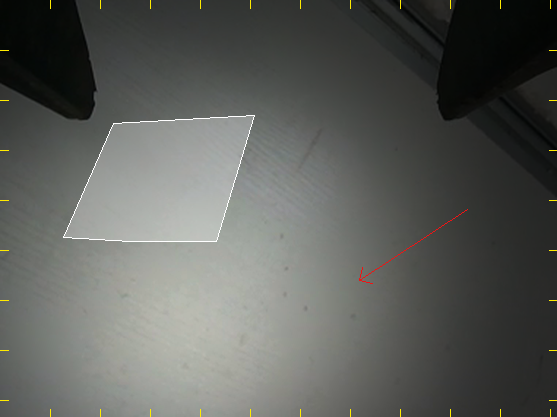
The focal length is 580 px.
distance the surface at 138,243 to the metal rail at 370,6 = 8.3 in.
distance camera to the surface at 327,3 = 14.1 in.
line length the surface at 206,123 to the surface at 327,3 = 4.4 in.
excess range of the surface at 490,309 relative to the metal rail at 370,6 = 2.3 in.
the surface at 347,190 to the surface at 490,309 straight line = 6.1 in.
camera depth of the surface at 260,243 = 13.7 in.
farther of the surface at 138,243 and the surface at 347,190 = The surface at 347,190.
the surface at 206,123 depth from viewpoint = 13.0 in.
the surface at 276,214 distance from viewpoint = 13.8 in.
